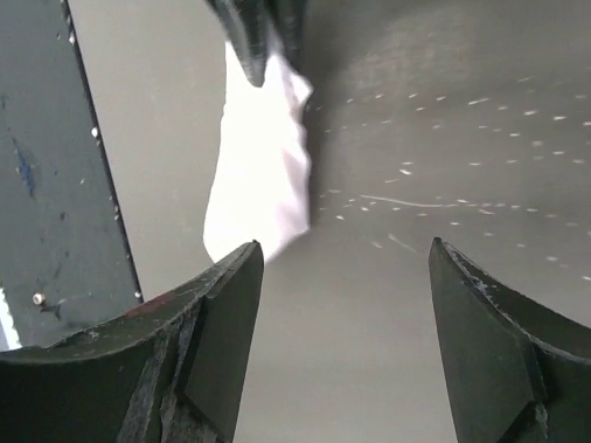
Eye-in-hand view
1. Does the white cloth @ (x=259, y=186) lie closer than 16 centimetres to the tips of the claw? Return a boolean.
True
